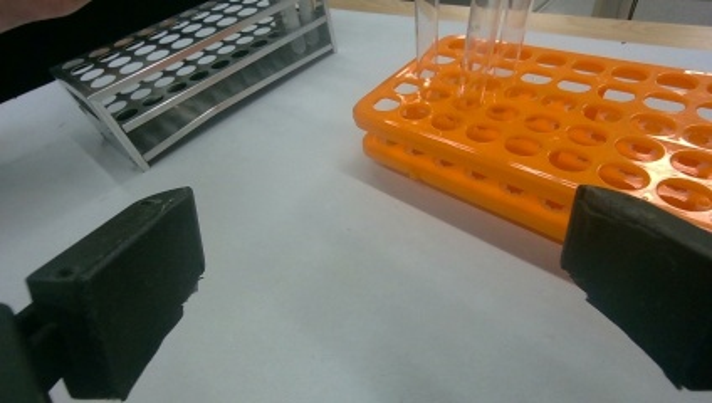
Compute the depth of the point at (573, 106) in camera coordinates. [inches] 8.1 in
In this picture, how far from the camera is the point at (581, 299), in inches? 6.9 in
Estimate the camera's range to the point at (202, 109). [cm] 33.2 cm
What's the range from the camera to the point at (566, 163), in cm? 17.6 cm
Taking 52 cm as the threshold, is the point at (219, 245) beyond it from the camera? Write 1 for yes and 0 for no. 0
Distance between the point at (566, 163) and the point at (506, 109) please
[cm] 5.3 cm
